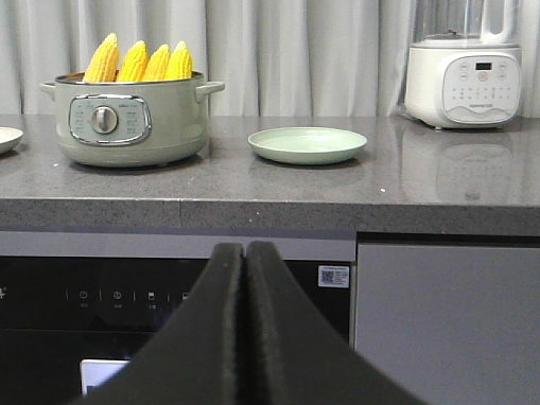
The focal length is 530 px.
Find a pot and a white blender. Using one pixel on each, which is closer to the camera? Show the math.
Pot: at (110, 123), depth ≈ 73.9 cm
White blender: at (464, 50), depth ≈ 102.5 cm
Comparison: 73.9 < 102.5
Closer: pot
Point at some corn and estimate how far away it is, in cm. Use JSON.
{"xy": [101, 70], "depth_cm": 88.0}
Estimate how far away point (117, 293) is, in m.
0.714
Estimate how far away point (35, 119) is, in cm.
124.5
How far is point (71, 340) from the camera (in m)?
0.735
